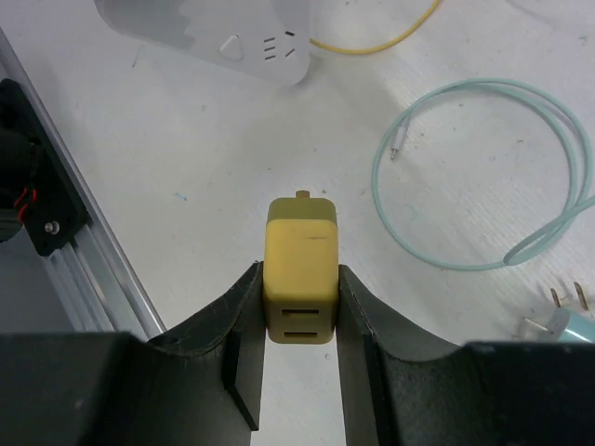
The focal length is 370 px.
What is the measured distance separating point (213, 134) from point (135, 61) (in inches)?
4.74

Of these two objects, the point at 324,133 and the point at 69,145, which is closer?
the point at 324,133

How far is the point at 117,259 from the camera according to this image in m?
0.34

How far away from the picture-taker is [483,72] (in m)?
0.24

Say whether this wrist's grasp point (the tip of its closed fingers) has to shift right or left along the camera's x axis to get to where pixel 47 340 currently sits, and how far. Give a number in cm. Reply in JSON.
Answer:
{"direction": "left", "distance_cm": 2.3}

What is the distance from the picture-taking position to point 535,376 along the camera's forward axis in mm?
32

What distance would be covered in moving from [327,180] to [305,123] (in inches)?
1.95

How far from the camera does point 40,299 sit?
0.38 meters

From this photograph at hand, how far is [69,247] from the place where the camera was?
0.36 metres

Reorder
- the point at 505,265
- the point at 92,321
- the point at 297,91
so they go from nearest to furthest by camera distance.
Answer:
1. the point at 505,265
2. the point at 297,91
3. the point at 92,321

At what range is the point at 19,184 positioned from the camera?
0.36m

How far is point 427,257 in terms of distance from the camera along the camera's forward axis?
0.25 metres

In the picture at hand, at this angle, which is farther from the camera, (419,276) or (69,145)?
(69,145)

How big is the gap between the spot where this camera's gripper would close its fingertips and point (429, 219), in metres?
0.14

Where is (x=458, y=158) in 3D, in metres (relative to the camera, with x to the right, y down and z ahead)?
(0.103, -0.047, 0.245)

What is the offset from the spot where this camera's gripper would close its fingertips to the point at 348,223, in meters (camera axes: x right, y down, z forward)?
(0.033, -0.022, 0.120)

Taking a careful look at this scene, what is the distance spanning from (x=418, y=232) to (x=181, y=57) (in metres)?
0.26

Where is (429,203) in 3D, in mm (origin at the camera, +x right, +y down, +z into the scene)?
(86, -17, 250)

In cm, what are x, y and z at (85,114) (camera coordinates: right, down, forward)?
(-22.3, -11.6, 36.8)

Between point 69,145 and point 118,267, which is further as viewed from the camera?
point 69,145

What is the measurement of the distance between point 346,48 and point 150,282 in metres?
0.26

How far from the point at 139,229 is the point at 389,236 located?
22.7 cm

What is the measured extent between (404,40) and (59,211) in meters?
0.35

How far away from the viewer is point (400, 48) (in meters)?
0.26

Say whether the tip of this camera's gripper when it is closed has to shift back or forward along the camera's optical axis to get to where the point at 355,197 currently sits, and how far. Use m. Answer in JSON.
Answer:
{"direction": "forward", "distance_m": 0.119}

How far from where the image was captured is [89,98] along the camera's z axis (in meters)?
0.37

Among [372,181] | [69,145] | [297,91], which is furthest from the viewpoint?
[69,145]
